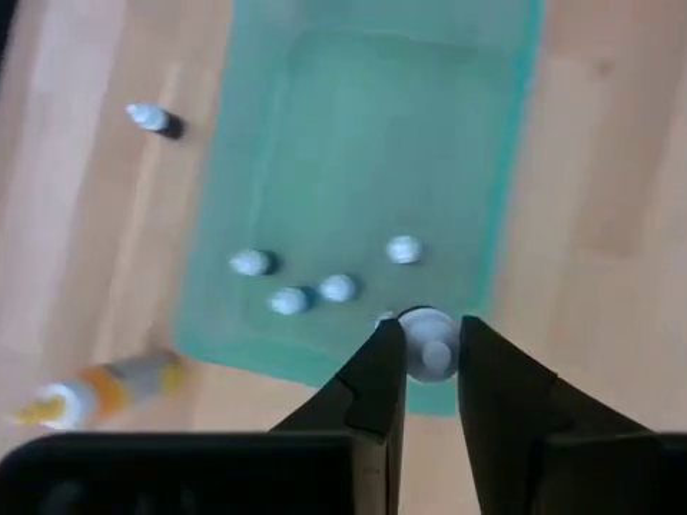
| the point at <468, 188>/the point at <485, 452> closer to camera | the point at <485, 452> |
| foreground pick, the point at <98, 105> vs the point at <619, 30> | the point at <619, 30> |
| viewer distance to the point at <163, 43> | 0.40 m |
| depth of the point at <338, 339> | 0.34 m |
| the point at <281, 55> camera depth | 0.37 m |
